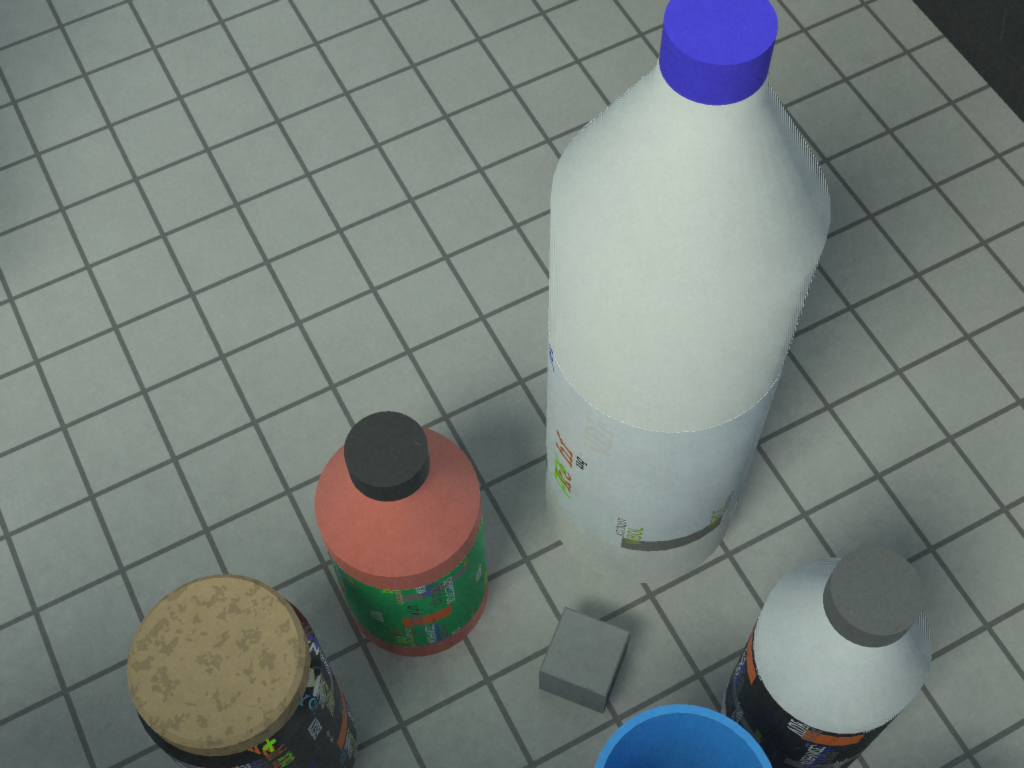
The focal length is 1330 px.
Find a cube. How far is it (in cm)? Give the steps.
Location: (583, 660)
Endpoints: (568, 699), (598, 620)
Span in pixels = sqrt((598 - 568)^2 + (699 - 620)^2) = 85 px
Real span: about 3.7 cm
Depth = focal length * real span / span in pixels = 1330 * 3.7 / 85 = 57.9 cm
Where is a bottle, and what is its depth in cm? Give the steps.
Location: (675, 294)
Endpoints: (549, 288), (807, 293)
Span in pixels = sqrt((807 - 549)^2 + (293 - 288)^2) = 258 px
Real span: about 8.4 cm
Depth = focal length * real span / span in pixels = 1330 * 8.4 / 258 = 43.3 cm
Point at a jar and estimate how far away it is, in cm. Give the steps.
Location: (237, 680)
Endpoints: (127, 671), (331, 671)
Span in pixels = 331 - 127 = 204 px
Real span: about 7.2 cm
Depth = focal length * real span / span in pixels = 1330 * 7.2 / 204 = 46.9 cm
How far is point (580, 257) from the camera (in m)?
0.407
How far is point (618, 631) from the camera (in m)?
0.562
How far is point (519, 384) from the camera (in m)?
0.653
